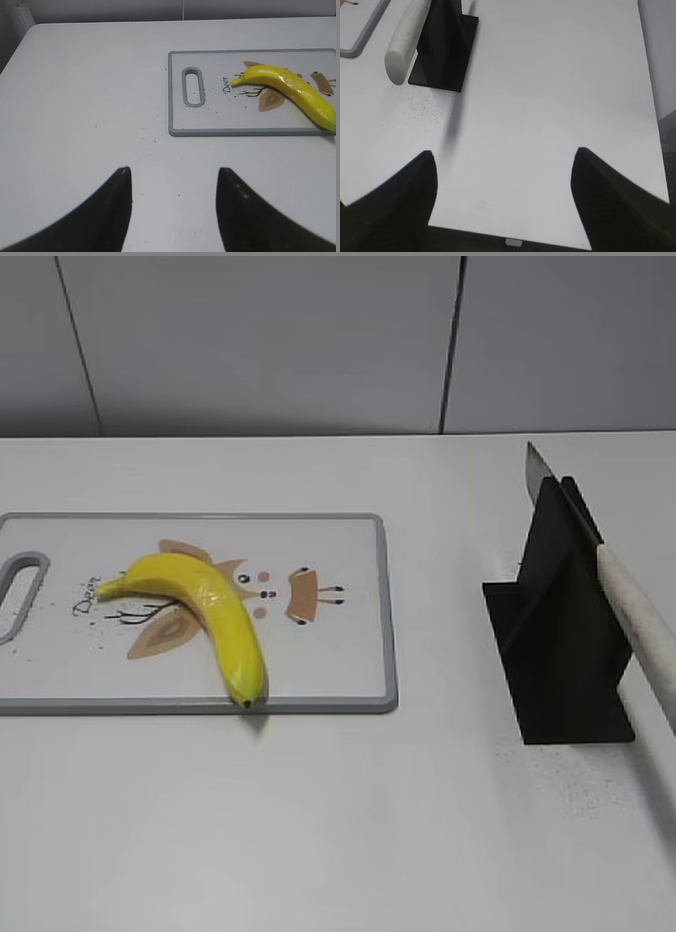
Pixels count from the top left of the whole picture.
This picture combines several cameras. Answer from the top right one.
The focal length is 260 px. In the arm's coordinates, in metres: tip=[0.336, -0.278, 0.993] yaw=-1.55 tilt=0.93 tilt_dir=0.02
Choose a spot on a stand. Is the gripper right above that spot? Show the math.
Stand: at (445, 52)
Where the gripper would land: (504, 225)
Error right in the picture ≈ -0.082 m
Error up in the picture ≈ 0.222 m
Picture right, in the arm's axes = (cos(yaw), sin(yaw)) = (cos(-1.55), sin(-1.55)) = (0.021, -1.000)
Picture up, in the arm's axes = (-sin(yaw), cos(yaw)) = (1.000, 0.021)
Move = error right × picture right + error up × picture up = -0.082 × (0.021, -1.000) + 0.222 × (1.000, 0.021) = (0.220, 0.087) m
New position = tip + move = (0.336, -0.278) + (0.220, 0.087) = (0.556, -0.191) m
Length of the move = √(0.220² + 0.087²) = 0.237 m
Lined up (within 0.02 m)? 0.237 ≥ 0.02, so no
